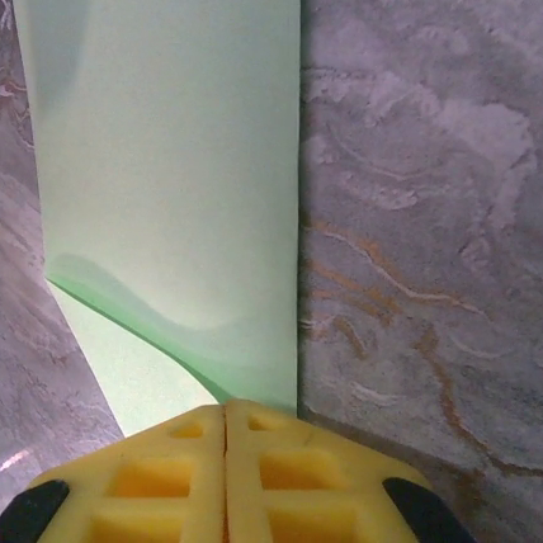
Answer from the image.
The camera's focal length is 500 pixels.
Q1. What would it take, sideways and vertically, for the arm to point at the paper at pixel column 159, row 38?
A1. Needs 1.4 cm to the left and 6.6 cm up to point at the paper at pixel column 159, row 38.

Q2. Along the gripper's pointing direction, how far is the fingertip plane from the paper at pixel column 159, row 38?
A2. 4.5 cm forward.

